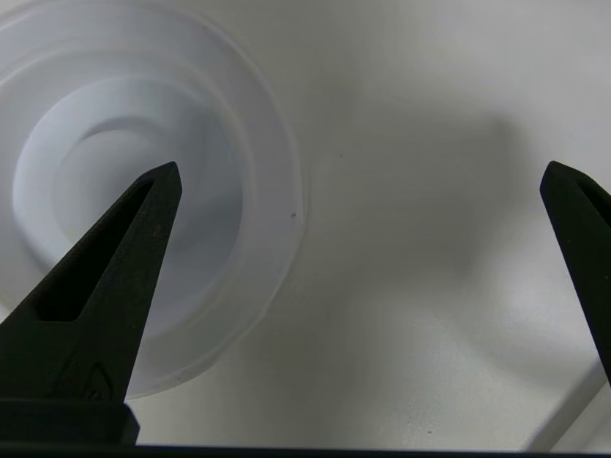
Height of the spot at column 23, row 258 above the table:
2.1 centimeters
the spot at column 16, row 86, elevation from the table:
2.9 centimeters
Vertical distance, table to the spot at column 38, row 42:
3.3 centimeters
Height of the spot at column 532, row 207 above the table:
0.0 centimeters
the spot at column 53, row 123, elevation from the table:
1.7 centimeters
